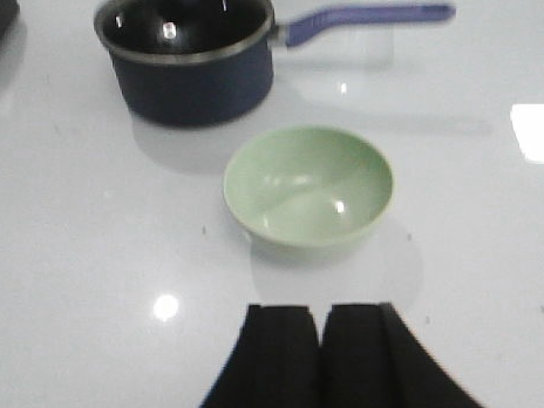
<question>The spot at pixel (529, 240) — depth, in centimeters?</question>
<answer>47.2</answer>
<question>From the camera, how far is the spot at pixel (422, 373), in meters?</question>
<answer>0.089</answer>
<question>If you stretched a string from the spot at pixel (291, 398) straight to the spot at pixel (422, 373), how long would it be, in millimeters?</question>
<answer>21</answer>
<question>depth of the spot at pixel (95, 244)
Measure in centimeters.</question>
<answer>49.0</answer>
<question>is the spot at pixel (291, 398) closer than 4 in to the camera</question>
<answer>yes</answer>
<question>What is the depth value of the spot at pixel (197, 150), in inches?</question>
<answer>22.2</answer>
